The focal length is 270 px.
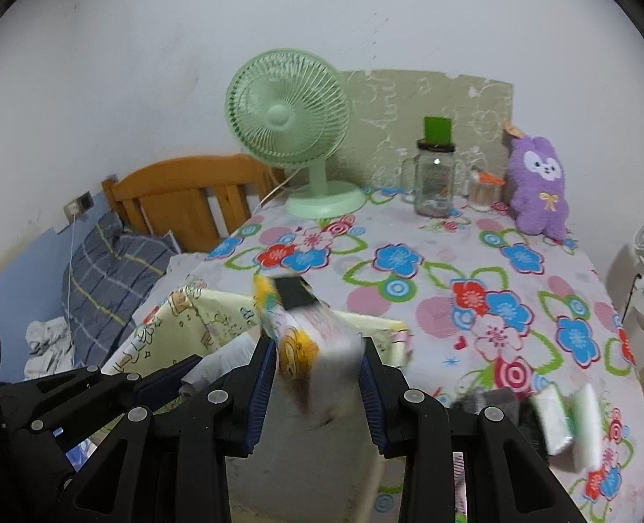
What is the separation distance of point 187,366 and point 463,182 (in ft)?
2.075

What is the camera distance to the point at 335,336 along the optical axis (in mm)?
99

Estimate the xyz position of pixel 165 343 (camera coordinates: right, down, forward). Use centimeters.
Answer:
(-13.4, 6.9, 19.6)

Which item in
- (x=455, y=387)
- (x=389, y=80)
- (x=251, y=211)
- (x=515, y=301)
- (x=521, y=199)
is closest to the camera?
(x=455, y=387)

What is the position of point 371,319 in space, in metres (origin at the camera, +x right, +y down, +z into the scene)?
(0.033, 0.038, 0.173)

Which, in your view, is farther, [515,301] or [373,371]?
[515,301]

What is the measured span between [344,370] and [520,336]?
266 millimetres

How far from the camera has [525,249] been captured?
37.2 cm

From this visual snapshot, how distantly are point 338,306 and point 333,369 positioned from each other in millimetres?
228

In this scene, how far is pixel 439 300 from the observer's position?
0.309 meters

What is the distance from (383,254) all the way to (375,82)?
1.288ft

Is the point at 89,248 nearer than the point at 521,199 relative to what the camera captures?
No

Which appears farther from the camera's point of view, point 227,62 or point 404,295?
point 227,62

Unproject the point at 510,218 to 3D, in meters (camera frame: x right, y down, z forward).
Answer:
(0.392, -0.094, 0.461)

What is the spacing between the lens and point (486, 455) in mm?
49

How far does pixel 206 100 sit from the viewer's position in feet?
2.054

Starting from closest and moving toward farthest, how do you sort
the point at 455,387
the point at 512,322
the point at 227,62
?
the point at 455,387 → the point at 512,322 → the point at 227,62

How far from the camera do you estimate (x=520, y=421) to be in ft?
0.459

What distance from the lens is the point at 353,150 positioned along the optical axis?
605 millimetres

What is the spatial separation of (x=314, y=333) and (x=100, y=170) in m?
1.458

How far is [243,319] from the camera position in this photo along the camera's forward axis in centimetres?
21.1

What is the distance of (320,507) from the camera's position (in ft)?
0.451

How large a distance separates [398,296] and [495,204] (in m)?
0.399
